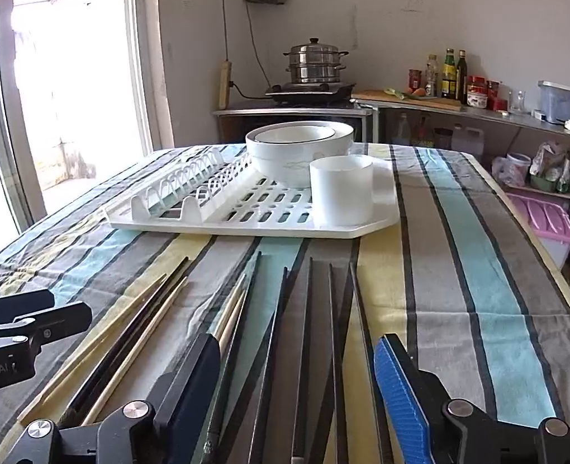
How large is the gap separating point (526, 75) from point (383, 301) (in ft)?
5.416

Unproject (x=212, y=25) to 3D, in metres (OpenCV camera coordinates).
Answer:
(-0.340, -0.961, 1.368)

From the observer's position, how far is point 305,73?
1.438 m

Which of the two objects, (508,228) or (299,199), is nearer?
(508,228)

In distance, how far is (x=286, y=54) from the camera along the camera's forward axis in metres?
1.467

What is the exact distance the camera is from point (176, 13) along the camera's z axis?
118.5 centimetres

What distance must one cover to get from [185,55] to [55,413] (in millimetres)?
1452

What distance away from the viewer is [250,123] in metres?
1.639

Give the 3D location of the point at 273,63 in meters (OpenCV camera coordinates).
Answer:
(-0.069, -0.951, 1.782)

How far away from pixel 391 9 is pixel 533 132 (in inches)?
36.37

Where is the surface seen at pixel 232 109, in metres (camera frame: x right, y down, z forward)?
(-0.242, -0.560, 1.500)

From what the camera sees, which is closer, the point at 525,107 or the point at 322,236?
the point at 322,236

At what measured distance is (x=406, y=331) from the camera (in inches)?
9.20

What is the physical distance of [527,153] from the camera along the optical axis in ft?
4.575

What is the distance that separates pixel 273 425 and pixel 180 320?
0.121 metres

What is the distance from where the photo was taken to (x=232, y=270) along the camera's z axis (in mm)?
319

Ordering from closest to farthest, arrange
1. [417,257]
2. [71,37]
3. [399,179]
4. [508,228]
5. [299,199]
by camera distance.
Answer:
1. [417,257]
2. [508,228]
3. [299,199]
4. [399,179]
5. [71,37]

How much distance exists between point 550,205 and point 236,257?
1.595 metres

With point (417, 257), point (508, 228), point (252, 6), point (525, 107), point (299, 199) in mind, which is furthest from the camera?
point (252, 6)

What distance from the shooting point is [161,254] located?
356mm

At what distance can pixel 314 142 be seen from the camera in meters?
0.420

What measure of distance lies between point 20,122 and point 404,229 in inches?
44.88

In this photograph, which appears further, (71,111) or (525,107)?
(71,111)
